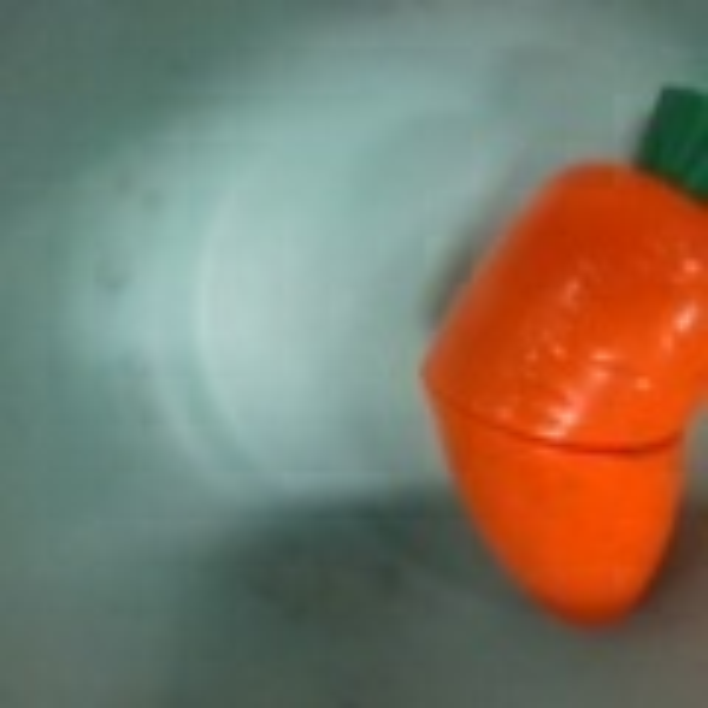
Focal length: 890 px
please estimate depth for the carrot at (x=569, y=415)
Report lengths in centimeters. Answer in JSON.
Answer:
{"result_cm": 10.8}
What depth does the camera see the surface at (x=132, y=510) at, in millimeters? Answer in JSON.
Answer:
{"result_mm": 132}
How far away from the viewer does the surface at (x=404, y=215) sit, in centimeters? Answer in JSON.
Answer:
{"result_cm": 13.3}
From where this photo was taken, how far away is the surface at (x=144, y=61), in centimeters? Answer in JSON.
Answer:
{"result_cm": 11.1}
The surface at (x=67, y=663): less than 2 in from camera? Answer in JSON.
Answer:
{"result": false}
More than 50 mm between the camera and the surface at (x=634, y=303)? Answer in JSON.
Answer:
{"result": true}
